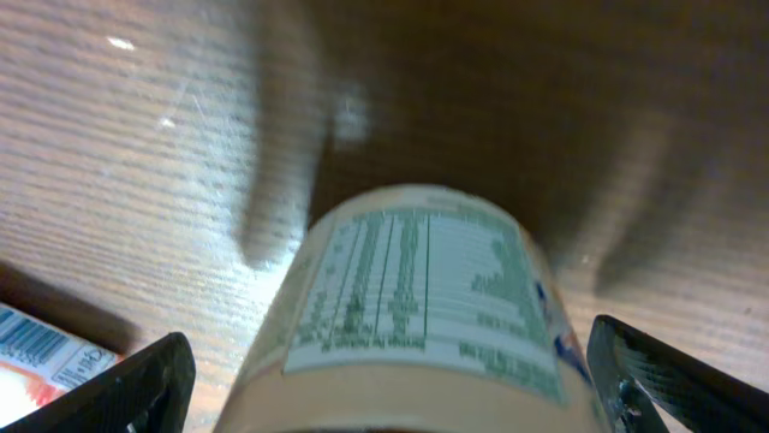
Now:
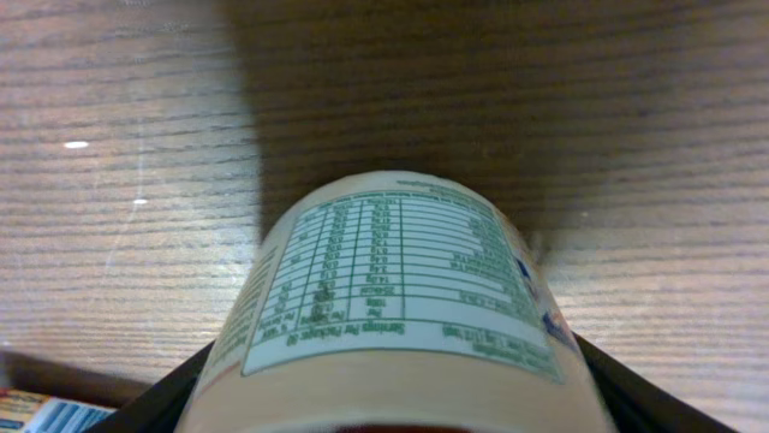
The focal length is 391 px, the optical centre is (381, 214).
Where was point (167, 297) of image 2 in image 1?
[156, 227]
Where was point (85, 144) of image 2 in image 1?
[132, 47]
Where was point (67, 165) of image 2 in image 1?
[102, 61]
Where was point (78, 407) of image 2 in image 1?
[11, 313]
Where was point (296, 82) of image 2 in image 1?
[377, 58]
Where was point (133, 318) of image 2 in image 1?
[110, 237]
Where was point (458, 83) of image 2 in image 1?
[525, 110]
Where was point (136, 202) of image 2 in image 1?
[162, 122]
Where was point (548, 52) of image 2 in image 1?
[613, 109]
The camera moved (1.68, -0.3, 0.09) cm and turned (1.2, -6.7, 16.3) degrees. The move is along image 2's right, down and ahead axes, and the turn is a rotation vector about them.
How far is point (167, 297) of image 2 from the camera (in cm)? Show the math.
Match in image 1: (156, 227)
Lens distortion: small
Corrected for the turn = (156, 227) rotated by (-1.2, 6.7, -16.3) degrees = (225, 287)
Shift in x = 225 - 167 = 58 px
Pixels from centre = 225 - 381 = -156 px
Depth = (focal length * move right - pixels from centre * move ahead) / shift = (391 * 1.68 - (-156) * 0.09) / 58 = (656.88 - (-14.04)) / 58 = 670.92 / 58 = 11.6 cm
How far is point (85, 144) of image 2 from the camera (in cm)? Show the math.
Match in image 1: (132, 47)
Lens distortion: small
Corrected for the turn = (132, 47) rotated by (-1.2, 6.7, -16.3) degrees = (161, 132)
Shift in x = 161 - 85 = 76 px
Pixels from centre = 161 - 381 = -220 px
Depth = (focal length * move right - pixels from centre * move ahead) / shift = (391 * 1.68 - (-220) * 0.09) / 76 = (656.88 - (-19.8)) / 76 = 676.68 / 76 = 8.9 cm
